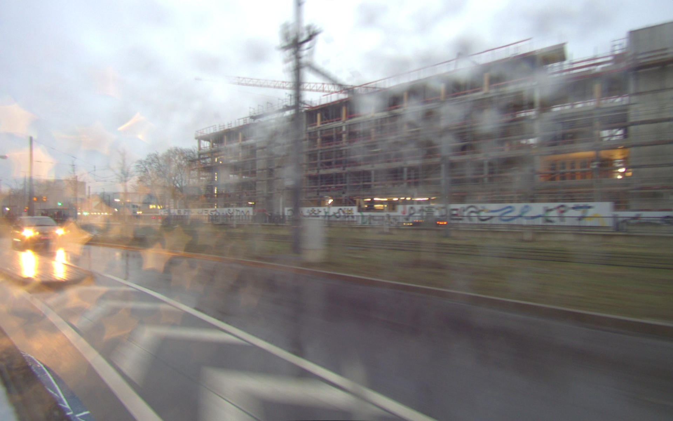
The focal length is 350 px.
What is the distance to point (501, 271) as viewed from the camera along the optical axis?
27.1 feet

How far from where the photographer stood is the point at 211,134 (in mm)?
78455

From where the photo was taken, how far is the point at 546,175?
3858 cm

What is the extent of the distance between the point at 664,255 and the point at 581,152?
2878 centimetres

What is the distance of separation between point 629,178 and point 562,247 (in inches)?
1002

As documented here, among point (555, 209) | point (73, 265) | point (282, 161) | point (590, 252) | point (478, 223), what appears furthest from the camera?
point (282, 161)

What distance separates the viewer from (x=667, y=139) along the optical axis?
102ft

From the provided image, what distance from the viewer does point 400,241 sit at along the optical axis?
2043cm

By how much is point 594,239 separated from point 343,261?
1916cm

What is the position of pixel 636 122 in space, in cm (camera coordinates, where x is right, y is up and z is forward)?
(2856, 790, 3272)

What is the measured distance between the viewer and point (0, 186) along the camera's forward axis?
154 ft

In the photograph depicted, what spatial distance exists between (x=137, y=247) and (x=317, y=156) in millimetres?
45940

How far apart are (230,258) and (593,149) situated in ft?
128

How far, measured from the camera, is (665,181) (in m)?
32.5

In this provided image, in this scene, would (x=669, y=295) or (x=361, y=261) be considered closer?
(x=669, y=295)

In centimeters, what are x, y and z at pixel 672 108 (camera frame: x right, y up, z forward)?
(3153, 901, 3228)

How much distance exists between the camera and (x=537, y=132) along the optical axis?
128 ft

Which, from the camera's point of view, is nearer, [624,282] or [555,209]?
[624,282]

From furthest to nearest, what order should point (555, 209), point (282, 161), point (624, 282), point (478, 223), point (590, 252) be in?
1. point (282, 161)
2. point (478, 223)
3. point (555, 209)
4. point (590, 252)
5. point (624, 282)

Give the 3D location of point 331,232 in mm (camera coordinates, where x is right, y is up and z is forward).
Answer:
(6, -1948, 30318)

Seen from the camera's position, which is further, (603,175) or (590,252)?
(603,175)

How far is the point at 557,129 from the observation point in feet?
140

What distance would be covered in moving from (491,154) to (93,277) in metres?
42.7
